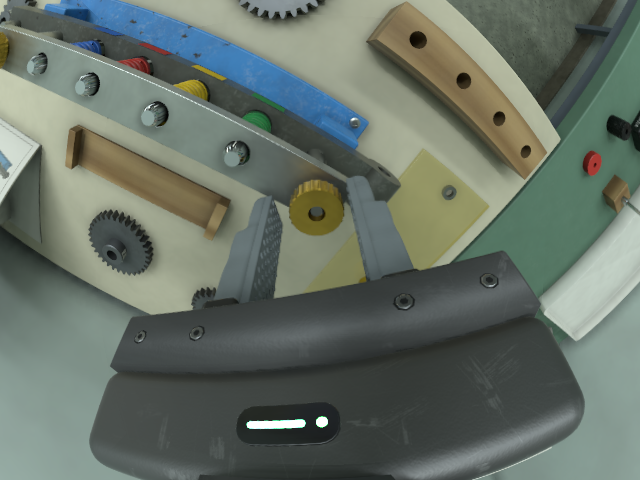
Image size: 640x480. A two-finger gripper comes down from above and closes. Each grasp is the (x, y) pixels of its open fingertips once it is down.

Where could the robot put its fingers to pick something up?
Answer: [[582, 178], [597, 144]]

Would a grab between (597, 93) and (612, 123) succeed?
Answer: No

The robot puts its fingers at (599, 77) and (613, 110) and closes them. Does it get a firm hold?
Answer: No

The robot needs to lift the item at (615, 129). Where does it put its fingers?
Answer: [[610, 140], [618, 109]]

